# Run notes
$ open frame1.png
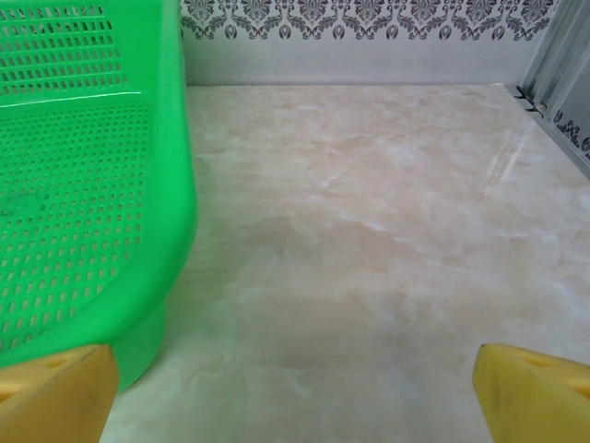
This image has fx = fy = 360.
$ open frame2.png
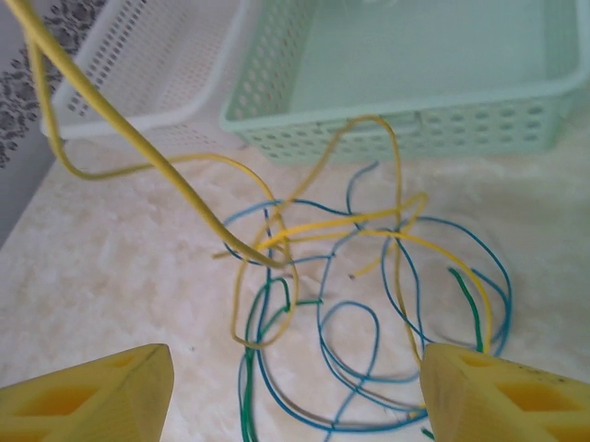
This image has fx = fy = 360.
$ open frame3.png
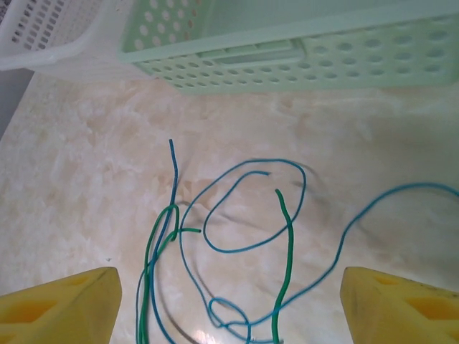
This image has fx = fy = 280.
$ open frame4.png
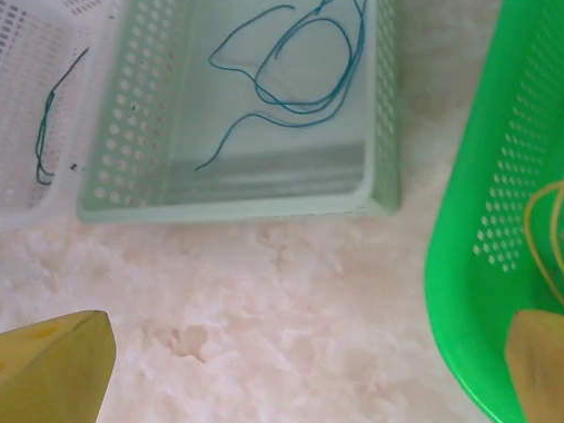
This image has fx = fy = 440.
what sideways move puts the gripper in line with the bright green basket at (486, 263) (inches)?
Right 3.5 inches
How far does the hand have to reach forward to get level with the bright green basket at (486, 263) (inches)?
About 4.1 inches
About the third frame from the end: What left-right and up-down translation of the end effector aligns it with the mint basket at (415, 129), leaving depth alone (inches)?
Right 3.4 inches, up 0.9 inches
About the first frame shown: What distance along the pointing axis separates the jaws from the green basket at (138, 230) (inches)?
About 5.8 inches
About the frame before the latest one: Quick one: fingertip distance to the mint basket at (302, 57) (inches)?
About 5.8 inches
